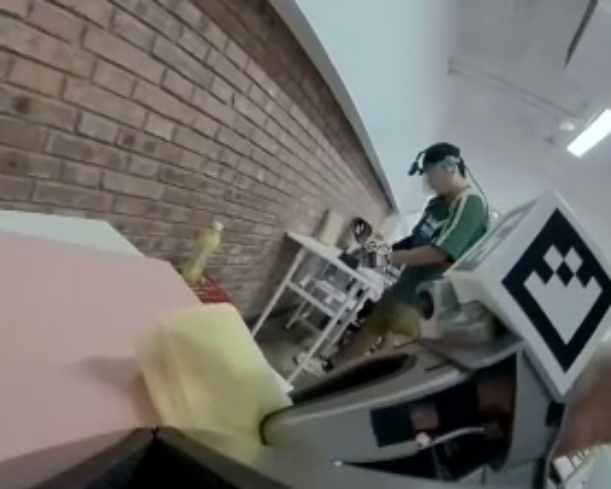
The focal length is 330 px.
From where the camera stands, is the spot at x=97, y=152 or the spot at x=68, y=16 closer? The spot at x=68, y=16 is the nearer one.
is the sheet at pixel x=36, y=319 closer than 6.7 centimetres to the camera nope
What's the depth of the spot at x=314, y=156 in this frame? Its depth is about 178.0 centimetres.
